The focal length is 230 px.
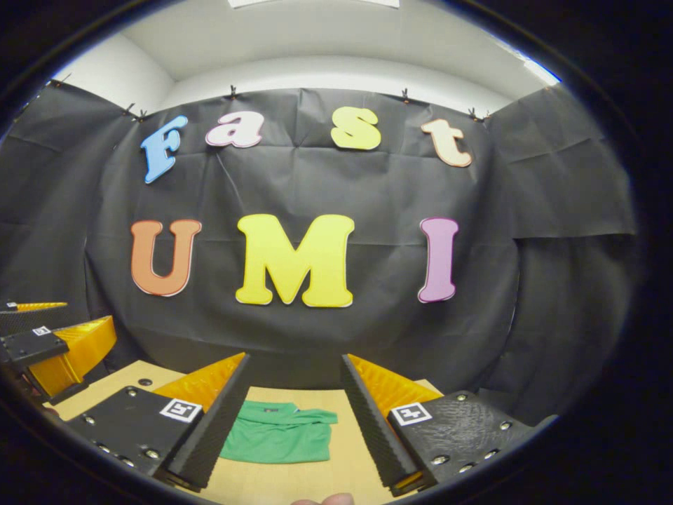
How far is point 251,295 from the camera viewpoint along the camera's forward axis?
635 mm

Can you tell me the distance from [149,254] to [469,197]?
1234 millimetres

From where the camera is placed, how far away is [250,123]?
742 mm

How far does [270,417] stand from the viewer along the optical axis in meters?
0.440

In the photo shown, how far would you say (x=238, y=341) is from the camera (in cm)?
61.1

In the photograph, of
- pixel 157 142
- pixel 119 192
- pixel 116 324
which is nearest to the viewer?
pixel 116 324

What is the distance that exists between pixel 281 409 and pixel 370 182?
88.3 centimetres

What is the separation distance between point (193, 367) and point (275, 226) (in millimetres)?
645

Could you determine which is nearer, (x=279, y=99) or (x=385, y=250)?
(x=385, y=250)

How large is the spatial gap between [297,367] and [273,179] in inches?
28.36

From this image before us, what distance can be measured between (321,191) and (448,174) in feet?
1.747

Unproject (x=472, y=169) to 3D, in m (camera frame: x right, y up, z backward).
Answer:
(0.612, 0.407, -0.788)

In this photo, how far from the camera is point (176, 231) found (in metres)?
0.622

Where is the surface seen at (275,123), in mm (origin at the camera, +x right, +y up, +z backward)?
(-226, 610, -755)

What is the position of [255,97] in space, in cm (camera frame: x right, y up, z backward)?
(-33.7, 84.2, -76.2)

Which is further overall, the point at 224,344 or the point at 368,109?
the point at 368,109

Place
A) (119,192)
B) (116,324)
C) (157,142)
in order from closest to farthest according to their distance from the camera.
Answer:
1. (116,324)
2. (119,192)
3. (157,142)

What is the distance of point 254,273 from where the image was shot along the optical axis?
0.644m

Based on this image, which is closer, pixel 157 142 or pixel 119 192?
pixel 119 192

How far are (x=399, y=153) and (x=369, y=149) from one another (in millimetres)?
124

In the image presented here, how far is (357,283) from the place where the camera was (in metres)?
0.673

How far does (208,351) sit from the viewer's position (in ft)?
1.932

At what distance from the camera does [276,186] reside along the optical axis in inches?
27.51
